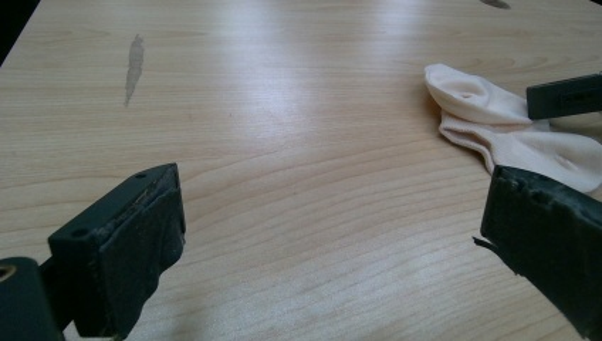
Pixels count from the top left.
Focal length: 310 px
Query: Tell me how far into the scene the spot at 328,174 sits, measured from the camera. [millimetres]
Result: About 163 millimeters.
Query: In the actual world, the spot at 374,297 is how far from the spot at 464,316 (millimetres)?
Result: About 37 millimeters.
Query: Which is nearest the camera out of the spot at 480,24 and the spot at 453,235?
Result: The spot at 453,235.
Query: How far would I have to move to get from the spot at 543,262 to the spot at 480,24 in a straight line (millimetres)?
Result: About 398 millimeters.
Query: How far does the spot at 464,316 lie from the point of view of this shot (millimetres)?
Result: About 121 millimeters.
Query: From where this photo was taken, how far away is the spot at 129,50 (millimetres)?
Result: About 217 millimeters.
